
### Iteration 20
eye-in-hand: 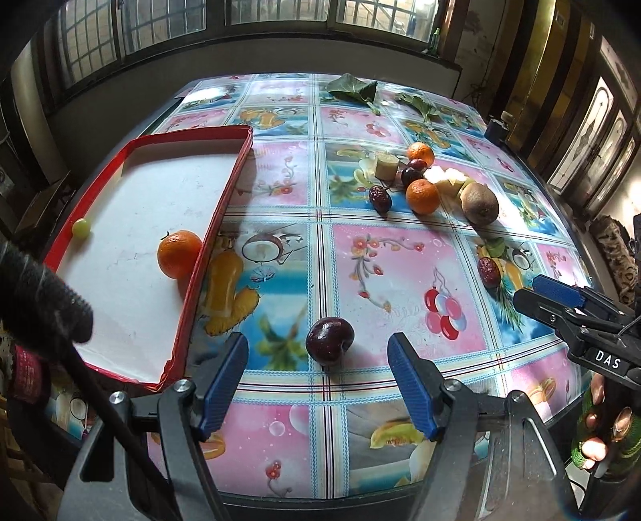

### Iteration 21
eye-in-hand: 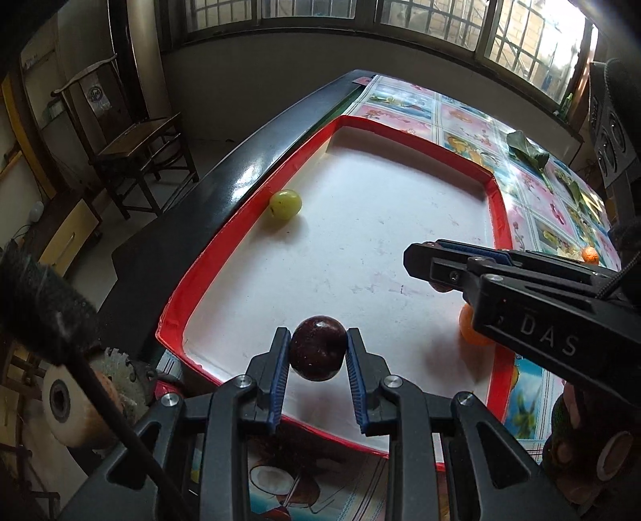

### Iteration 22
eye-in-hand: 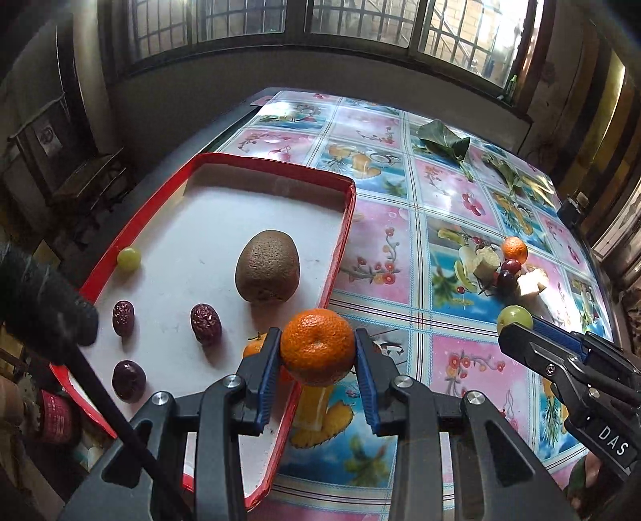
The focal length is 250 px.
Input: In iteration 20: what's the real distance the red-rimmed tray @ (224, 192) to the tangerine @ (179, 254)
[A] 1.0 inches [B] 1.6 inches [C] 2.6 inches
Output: C
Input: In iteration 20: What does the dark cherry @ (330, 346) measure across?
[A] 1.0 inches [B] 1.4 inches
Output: A
